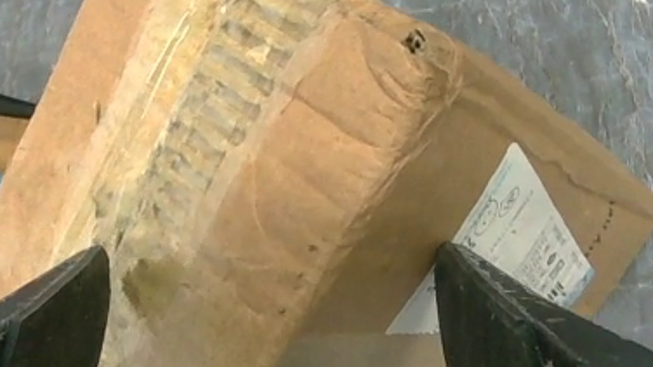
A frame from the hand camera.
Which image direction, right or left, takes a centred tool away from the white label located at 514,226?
left
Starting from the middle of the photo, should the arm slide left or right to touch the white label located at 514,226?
right
